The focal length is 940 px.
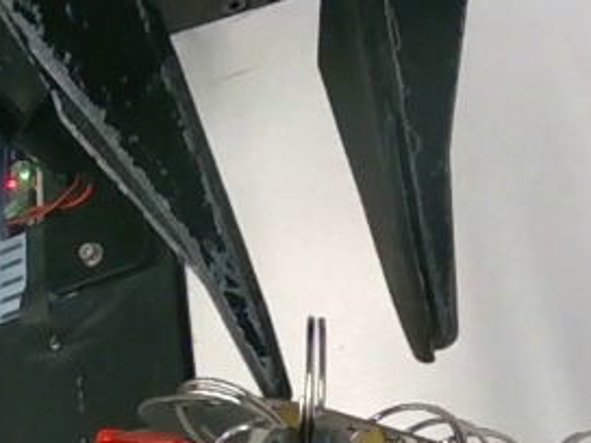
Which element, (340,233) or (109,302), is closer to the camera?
(340,233)

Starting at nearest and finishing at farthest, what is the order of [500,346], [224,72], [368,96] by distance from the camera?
[368,96]
[500,346]
[224,72]

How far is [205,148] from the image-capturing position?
6.03 inches

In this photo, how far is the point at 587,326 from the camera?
1.389 feet

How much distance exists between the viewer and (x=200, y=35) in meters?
0.603

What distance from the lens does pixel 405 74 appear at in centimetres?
14.9

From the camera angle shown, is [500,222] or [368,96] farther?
[500,222]

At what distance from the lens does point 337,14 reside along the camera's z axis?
0.543 feet

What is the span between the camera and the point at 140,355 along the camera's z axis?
20.30 inches

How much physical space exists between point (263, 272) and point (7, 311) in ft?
0.560

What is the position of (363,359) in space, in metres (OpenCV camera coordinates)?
(0.034, 0.069, 0.462)

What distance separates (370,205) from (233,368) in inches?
12.78

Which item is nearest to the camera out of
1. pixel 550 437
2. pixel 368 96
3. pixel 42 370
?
pixel 368 96

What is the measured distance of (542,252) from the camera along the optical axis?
0.448 m

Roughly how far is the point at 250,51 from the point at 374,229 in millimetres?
417

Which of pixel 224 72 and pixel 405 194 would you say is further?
pixel 224 72

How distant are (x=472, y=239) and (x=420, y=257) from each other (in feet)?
1.012

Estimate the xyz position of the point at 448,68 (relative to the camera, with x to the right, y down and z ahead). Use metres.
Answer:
(0.024, -0.024, 0.151)

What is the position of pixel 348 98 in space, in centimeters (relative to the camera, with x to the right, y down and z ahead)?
(1.0, -2.2, 17.3)

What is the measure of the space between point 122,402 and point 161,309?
0.056 meters

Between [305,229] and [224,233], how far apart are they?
1.163ft

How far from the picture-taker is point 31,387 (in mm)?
537

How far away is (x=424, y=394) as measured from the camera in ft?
1.444
